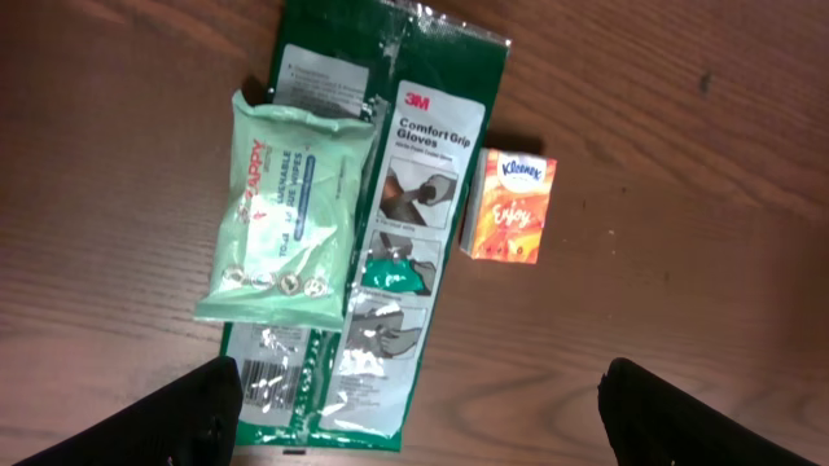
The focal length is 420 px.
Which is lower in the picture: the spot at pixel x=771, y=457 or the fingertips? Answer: the spot at pixel x=771, y=457
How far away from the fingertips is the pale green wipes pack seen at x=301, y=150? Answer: 6.5 in
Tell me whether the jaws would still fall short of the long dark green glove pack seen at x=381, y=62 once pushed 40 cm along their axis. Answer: no
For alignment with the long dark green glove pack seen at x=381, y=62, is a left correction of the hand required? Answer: yes
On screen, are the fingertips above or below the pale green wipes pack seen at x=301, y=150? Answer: below
